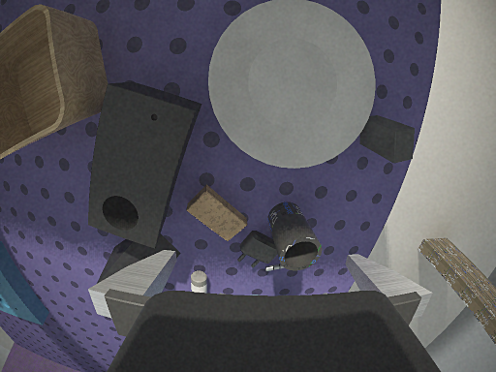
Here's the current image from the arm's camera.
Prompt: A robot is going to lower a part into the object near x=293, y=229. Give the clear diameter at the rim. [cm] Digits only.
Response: 3.0

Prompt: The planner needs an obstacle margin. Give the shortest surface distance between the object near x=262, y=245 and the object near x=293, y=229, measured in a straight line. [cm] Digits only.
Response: 1.0

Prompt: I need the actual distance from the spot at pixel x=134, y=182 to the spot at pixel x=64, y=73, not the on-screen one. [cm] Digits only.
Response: 9.4

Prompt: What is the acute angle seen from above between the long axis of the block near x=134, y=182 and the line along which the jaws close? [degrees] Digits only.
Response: 69

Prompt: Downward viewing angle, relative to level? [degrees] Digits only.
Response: 64

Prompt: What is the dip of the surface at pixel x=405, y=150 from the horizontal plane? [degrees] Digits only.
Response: 0

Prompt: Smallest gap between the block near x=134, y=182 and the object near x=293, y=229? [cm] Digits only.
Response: 9.8

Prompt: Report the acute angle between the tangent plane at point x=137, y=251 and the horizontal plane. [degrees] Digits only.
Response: 45

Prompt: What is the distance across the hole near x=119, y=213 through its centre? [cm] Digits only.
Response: 3.2

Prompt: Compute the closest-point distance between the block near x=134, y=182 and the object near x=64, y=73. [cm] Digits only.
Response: 1.8

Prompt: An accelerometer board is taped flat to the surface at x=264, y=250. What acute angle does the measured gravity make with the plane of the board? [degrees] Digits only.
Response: 89

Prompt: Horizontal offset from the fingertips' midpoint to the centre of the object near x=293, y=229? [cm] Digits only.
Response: 5.7

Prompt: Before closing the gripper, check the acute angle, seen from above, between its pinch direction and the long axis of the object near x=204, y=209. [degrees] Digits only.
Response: 45

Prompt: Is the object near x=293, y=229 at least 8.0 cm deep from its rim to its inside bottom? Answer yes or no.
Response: no

